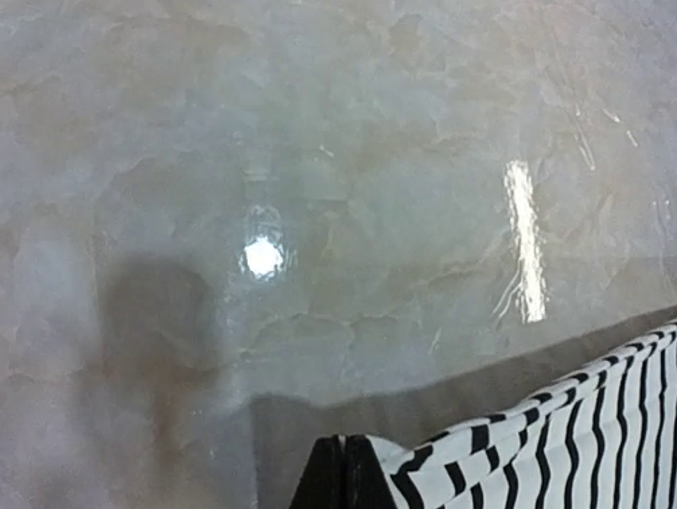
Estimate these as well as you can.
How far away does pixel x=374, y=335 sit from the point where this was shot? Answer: 6.6 inches
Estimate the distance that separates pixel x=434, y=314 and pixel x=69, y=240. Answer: 5.4 inches
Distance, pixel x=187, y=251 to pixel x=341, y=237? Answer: 2.2 inches
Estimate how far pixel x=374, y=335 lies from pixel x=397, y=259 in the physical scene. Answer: 1.2 inches
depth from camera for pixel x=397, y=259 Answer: 6.8 inches
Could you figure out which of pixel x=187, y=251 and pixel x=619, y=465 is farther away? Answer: Pixel x=619, y=465
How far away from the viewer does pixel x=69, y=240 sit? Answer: 5.6 inches
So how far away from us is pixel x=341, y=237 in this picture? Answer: 6.6 inches
